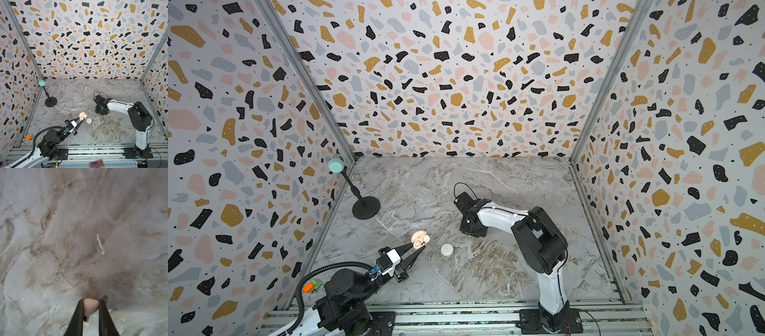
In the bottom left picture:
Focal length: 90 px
Is it more than 2 inches from the camera to the surface at (153,301)?
A) No
B) Yes

B

Depth reading at the counter at (31,240)?
A) 4 inches
B) 17 inches
C) 6 inches
D) 10 inches

A

Range to the loose pink earbud at (89,308)?
A) 6 inches
B) 4 inches

B

What's the depth of the surface at (86,222) in this frame?
A) 5 inches
B) 3 inches

B

